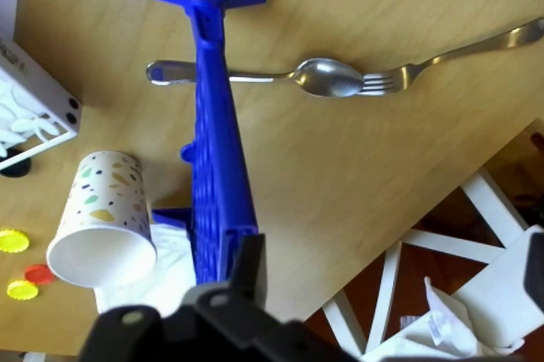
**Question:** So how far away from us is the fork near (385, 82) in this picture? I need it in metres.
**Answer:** ~0.459 metres

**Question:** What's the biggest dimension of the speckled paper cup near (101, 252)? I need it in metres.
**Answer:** ~0.124 metres

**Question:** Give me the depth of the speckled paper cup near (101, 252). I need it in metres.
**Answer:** ~0.469 metres

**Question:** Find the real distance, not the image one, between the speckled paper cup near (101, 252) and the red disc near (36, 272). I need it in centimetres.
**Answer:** ~16.6 centimetres

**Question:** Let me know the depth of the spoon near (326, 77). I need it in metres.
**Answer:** ~0.444 metres

